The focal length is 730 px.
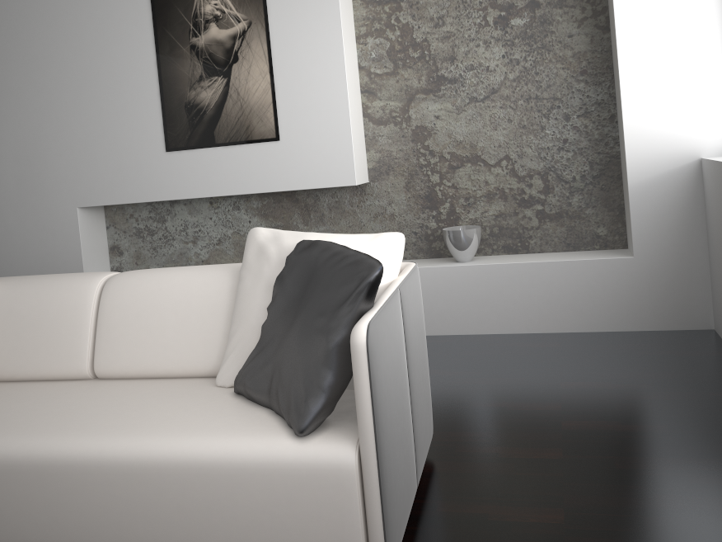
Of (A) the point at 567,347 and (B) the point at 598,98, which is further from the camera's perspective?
(B) the point at 598,98

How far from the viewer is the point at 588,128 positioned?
13.1ft

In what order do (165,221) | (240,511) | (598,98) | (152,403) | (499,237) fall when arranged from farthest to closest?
(165,221) > (499,237) > (598,98) > (152,403) > (240,511)

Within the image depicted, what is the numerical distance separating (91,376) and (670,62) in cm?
303

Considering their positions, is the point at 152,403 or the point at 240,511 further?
the point at 152,403

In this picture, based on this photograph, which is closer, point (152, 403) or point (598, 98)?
point (152, 403)

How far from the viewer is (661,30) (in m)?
3.55

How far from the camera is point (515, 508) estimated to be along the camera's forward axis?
220 cm

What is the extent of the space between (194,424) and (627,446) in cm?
145

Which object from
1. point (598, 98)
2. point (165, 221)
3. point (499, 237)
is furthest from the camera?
point (165, 221)

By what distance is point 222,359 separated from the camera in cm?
242

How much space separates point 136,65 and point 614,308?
310 cm

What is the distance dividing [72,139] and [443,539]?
11.7 feet

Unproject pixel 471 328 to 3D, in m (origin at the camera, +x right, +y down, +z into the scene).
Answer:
(0.61, 0.31, 4.08)

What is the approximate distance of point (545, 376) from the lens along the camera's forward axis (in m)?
3.29

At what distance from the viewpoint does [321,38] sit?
3998mm

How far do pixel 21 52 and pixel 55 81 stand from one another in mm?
319

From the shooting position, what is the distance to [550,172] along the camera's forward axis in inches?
161

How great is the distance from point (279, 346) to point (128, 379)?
0.74 meters

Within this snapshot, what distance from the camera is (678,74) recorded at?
3568 mm

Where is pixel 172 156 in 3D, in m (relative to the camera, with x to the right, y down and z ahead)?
(-1.15, -0.70, 4.36)

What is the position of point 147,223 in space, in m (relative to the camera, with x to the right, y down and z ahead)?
(-1.42, -0.31, 4.81)

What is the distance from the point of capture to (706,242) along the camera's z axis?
3688mm
